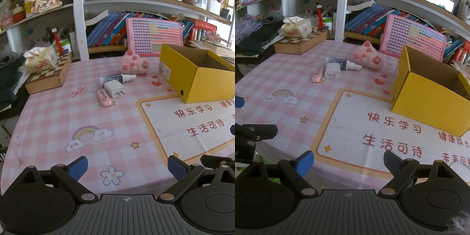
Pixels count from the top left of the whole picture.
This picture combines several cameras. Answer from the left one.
Is the pink chart board @ 154,36 less than 100 centimetres out from the lens? Answer in JSON.
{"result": true}

Is the white plug charger @ 113,88 less than 50 centimetres out from the lens? Answer in JSON.
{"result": true}

Is the yellow cardboard box @ 200,74 less than 41 centimetres out from the lens? Answer in JSON.
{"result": true}

Is the pink plush paw @ 134,64 less than 80 centimetres out from the lens? Answer in JSON.
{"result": true}

Is the pink checked tablecloth @ 84,116 less than 70 centimetres out from the lens? Answer in JSON.
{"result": true}

